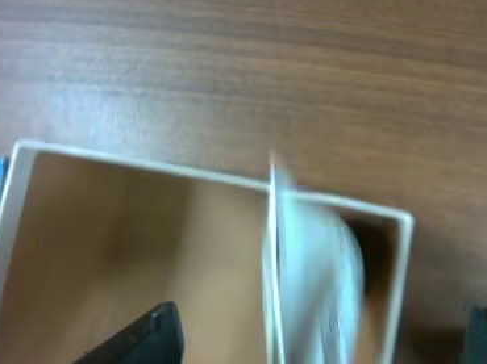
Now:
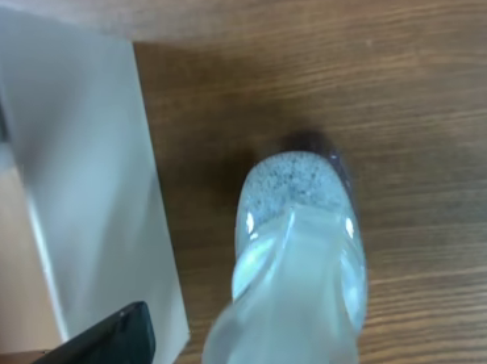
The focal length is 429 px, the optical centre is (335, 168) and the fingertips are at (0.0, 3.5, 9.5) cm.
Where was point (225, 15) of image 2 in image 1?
[469, 216]
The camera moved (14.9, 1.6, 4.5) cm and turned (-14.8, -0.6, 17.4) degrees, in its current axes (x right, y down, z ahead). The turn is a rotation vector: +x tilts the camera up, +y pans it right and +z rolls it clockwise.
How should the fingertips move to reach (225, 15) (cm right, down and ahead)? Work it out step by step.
Same point in image 1: (469, 216)
Lens distortion: small
Corrected for the turn = (469, 216) rotated by (14.8, 0.6, -17.4) degrees = (468, 62)
Parallax in x = 468 - 225 = 243 px
Pixels from centre = 468 - 335 = 133 px
Depth = (focal length × move right - pixels from centre × move ahead) / parallax = (429 × 14.9 - 133 × 4.5) / 243 = (6392.1 - 598.5) / 243 = 5793.6 / 243 = 23.8 cm
Right of the camera = (x - centre x) × depth / focal length = (225 - 335) × 23.8 / 429 = -6.1 cm
Down from the camera = (y - centre y) × depth / focal length = (15 - 168) × 23.8 / 429 = -8.5 cm
From the fingertips = (right, down, depth) - fingertips = (-6.1, -8.5, 23.8) - (0.0, 3.5, 9.5) = (-6.1, -12.0, 14.3) cm
Between the fingers? no
